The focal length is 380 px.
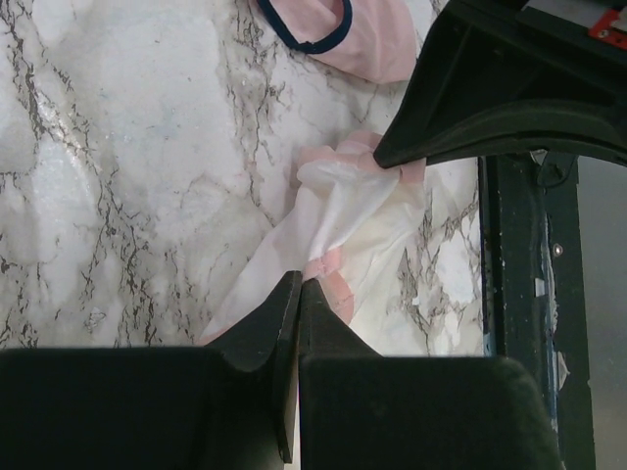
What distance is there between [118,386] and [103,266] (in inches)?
6.86

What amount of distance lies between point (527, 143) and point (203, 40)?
17.9cm

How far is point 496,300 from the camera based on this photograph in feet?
1.087

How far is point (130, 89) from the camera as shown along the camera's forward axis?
7.71 inches

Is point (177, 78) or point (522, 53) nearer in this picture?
point (522, 53)

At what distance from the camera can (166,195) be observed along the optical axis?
0.200 meters

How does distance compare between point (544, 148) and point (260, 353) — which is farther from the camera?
point (544, 148)

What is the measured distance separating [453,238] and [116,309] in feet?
0.783

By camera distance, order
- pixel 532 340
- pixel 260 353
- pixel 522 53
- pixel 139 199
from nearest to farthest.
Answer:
1. pixel 260 353
2. pixel 522 53
3. pixel 139 199
4. pixel 532 340

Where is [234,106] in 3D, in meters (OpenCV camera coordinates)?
(-0.047, -0.078, 0.223)

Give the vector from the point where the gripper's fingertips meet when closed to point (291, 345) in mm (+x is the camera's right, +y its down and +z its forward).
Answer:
(1, 5, -61)

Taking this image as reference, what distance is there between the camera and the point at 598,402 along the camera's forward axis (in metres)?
0.380

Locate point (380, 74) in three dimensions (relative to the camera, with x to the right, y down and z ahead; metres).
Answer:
(0.044, -0.113, 0.262)

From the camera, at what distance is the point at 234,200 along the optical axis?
0.715 ft

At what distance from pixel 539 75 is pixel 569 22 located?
2.2 centimetres

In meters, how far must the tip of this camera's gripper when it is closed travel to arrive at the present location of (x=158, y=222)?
0.093

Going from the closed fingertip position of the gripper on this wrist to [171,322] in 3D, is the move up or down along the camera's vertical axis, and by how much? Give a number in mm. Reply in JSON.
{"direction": "down", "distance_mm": 24}

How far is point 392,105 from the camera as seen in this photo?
0.282 metres

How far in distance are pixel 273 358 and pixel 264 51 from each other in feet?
0.703

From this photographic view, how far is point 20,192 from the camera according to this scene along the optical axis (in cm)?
17.0

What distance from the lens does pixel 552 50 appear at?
0.128 metres

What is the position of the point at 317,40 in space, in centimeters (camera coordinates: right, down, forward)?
(0.1, -12.7, 24.2)

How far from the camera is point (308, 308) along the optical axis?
0.105 meters

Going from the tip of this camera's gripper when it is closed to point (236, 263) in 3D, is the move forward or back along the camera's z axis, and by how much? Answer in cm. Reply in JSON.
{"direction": "forward", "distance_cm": 6.7}

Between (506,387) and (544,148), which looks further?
(544,148)

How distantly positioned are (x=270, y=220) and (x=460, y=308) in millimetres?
171

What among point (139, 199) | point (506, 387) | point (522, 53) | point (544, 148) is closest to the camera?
point (506, 387)
